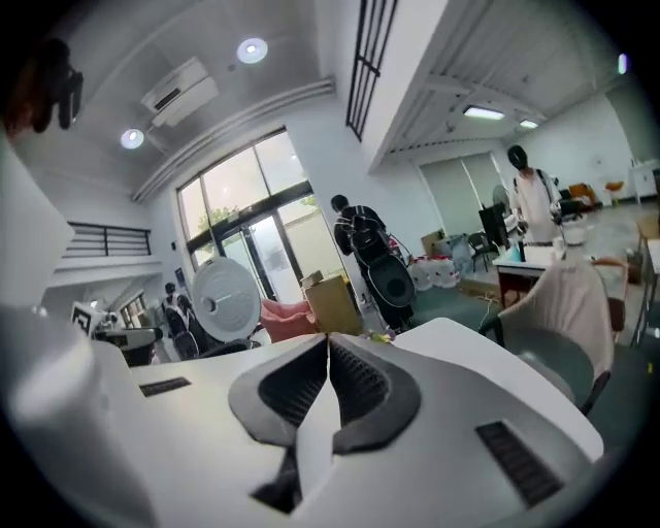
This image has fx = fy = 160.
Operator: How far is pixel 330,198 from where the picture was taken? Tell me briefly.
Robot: Roughly 3.00 m from the viewpoint.
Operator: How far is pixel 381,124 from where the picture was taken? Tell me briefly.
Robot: Roughly 1.73 m from the viewpoint.
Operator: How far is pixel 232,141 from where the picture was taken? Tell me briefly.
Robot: Roughly 2.99 m from the viewpoint.
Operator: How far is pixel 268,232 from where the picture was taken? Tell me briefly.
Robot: Roughly 3.30 m from the viewpoint.
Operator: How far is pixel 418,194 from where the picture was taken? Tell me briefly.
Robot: Roughly 2.94 m from the viewpoint.
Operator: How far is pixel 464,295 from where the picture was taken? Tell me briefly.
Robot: Roughly 1.69 m from the viewpoint.
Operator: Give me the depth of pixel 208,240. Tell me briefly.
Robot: 3.26 m.
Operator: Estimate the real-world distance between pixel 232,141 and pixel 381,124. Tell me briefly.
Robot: ~3.57 m
